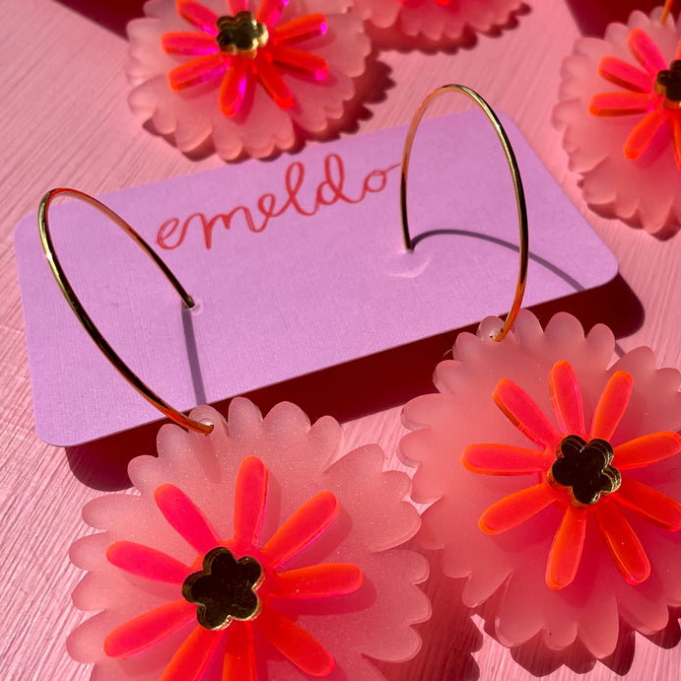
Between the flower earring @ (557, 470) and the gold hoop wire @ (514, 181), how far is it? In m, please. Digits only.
0.039
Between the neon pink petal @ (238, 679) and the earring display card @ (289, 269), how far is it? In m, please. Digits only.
0.065
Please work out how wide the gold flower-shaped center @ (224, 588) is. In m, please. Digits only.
0.011
